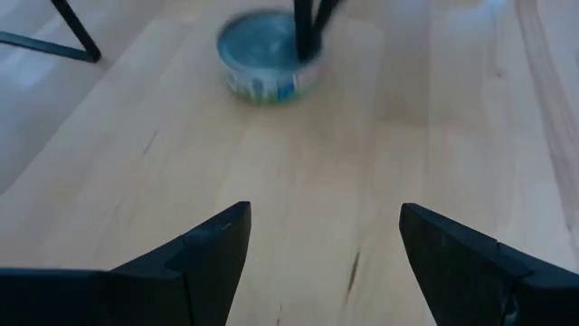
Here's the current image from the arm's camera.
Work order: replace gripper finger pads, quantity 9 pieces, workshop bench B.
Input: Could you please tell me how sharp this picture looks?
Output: Rather blurry and soft
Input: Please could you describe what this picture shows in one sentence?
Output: Two dark gripper fingers reach over a pale wooden surface, with a short round container with a bluish top further back and dark, thin shapes near the top edge.
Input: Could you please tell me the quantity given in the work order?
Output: 9 pieces
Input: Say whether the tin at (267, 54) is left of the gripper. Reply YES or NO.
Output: YES
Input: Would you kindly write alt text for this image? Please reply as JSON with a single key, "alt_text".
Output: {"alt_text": "Blurry view between two dark gripper fingers of a pale wooden surface with a round, blue-topped container near the top edge"}
